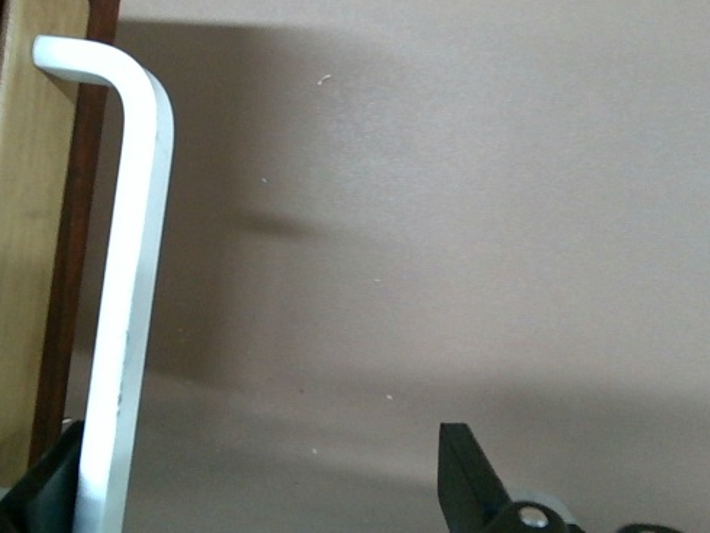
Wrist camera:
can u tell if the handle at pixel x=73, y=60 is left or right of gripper left
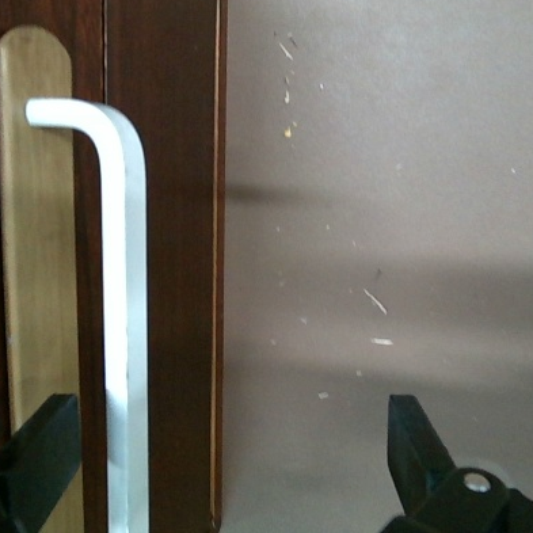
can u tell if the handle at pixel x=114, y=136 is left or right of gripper left
